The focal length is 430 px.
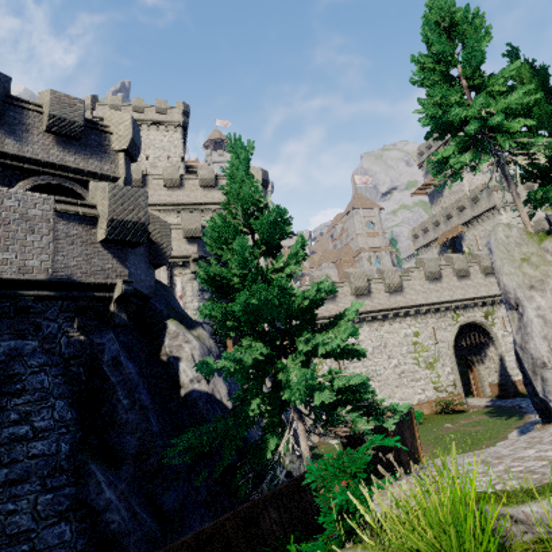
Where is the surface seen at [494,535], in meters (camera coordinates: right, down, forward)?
(2.02, 2.35, 4.01)

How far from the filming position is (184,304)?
33.1 m

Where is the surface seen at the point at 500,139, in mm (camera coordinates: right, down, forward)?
(9344, -5680, 16427)

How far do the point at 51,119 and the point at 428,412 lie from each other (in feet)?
100

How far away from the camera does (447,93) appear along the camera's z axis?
16.3 metres

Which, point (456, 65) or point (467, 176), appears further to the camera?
point (467, 176)

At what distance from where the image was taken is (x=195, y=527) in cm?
1257

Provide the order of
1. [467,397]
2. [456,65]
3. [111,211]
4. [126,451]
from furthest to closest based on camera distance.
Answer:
[467,397], [456,65], [111,211], [126,451]

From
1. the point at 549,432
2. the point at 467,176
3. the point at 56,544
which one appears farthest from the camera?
the point at 467,176

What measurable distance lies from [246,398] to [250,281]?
302cm

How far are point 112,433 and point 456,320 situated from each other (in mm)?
30318

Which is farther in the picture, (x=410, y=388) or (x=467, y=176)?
(x=467, y=176)

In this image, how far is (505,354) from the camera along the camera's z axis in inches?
1423

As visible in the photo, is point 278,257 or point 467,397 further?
point 467,397

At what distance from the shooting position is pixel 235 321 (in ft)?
38.5

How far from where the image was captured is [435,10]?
1728cm

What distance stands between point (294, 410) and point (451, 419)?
75.1 feet

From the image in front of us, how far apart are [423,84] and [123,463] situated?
17.7 meters

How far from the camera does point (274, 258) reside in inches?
518

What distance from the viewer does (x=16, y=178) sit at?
1758 centimetres

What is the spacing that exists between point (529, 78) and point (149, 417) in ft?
71.9

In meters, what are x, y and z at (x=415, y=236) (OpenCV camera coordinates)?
(22.70, -6.49, 67.32)

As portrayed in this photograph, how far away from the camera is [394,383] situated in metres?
33.2
